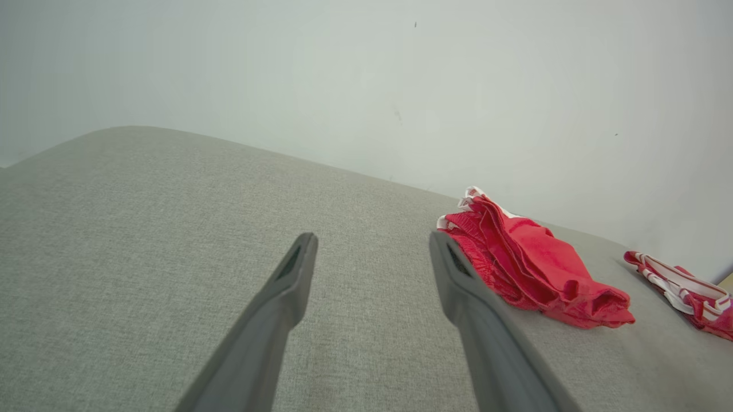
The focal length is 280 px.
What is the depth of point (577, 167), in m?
0.72
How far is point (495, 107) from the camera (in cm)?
62.3
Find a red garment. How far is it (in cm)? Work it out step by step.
Pixel: (528, 265)
Edge pixels: (463, 212), (602, 325)
Size in pixels = sqrt((602 - 463)**2 + (325 - 212)**2) = 179 px
True size ~ 16.8 cm
Depth = focal length * true size / size in pixels = 280 * 16.8 / 179 = 26.3 cm
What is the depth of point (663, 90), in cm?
63.5
